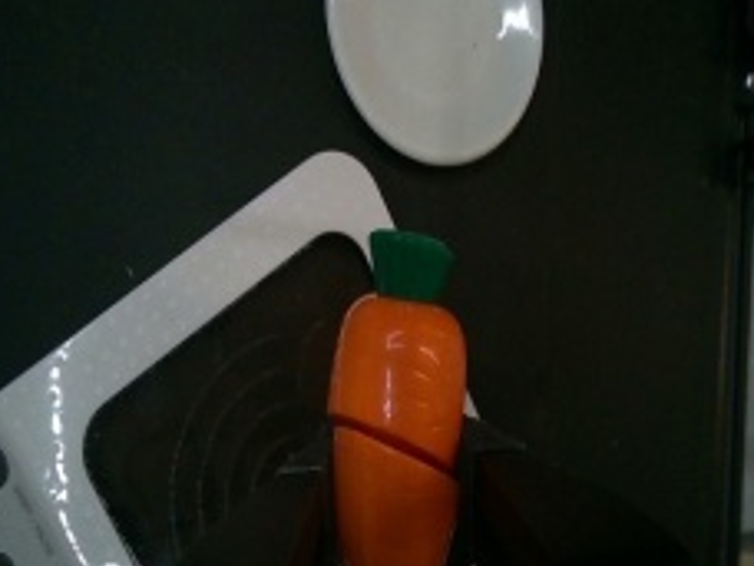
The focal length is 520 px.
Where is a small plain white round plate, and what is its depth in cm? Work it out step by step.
Position in the image: (438, 41)
Opposite edges: (335, 51), (540, 51)
Apparent span = 540 - 335 = 205 px
True span ≈ 9.8 cm
Distance = focal length · true span / apparent span = 520 · 9.8 / 205 = 24.9 cm
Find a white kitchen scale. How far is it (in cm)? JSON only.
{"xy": [64, 534], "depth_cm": 19.4}
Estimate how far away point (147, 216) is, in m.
0.215
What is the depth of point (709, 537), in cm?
28.0
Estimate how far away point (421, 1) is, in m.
0.236
